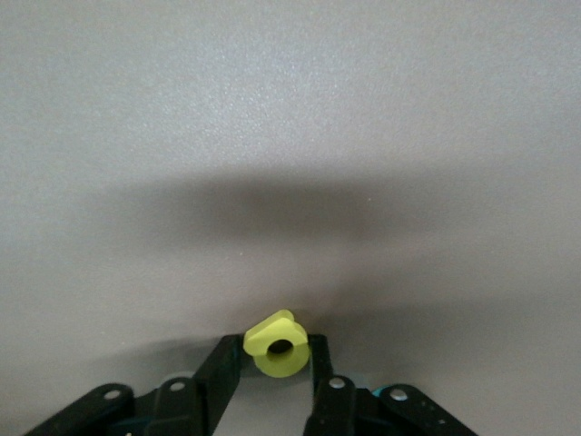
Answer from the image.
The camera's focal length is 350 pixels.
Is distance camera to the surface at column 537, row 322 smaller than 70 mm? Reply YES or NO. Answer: NO
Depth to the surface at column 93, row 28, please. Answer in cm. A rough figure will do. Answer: 13 cm
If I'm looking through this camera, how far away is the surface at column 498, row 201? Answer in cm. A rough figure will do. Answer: 15 cm
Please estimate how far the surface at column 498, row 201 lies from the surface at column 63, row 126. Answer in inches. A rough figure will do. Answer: 7 in
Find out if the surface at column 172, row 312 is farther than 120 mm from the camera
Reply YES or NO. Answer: YES
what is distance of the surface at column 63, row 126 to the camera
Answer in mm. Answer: 135 mm
